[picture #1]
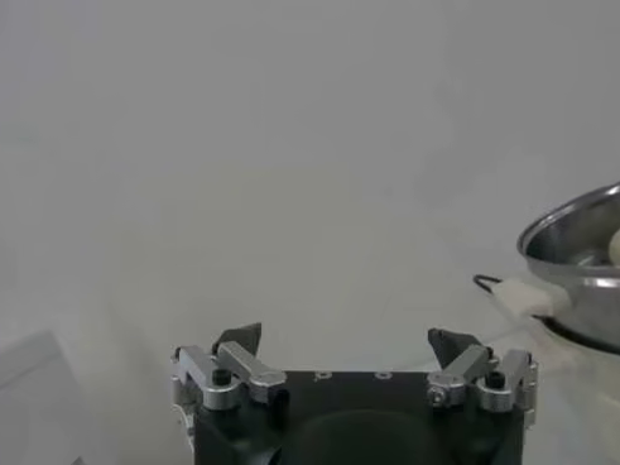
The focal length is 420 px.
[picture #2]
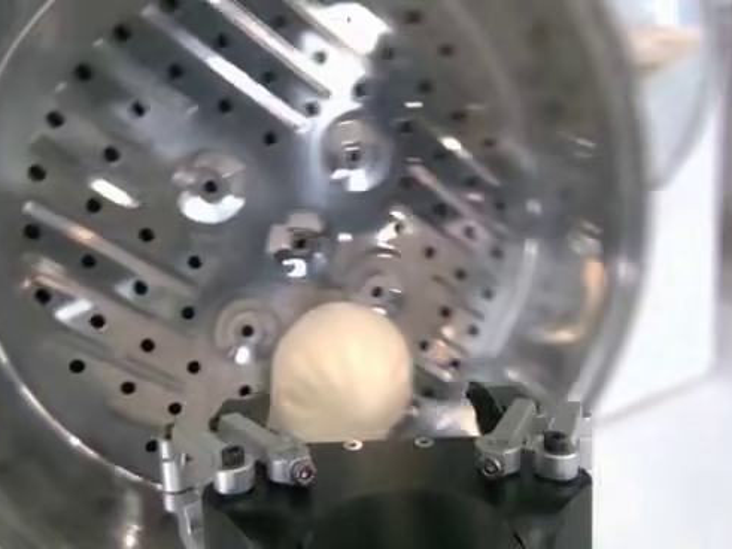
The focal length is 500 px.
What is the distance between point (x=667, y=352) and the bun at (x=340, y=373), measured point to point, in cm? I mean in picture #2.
46.7cm

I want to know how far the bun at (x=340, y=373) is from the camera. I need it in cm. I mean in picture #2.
23.5cm

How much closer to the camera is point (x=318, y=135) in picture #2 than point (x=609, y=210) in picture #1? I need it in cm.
21.2cm

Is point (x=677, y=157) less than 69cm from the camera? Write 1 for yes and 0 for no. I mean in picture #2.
1

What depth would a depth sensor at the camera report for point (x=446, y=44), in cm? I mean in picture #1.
64.0cm

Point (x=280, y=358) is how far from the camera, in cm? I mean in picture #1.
72.7cm

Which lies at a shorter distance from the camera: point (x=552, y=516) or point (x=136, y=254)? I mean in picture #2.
Point (x=552, y=516)

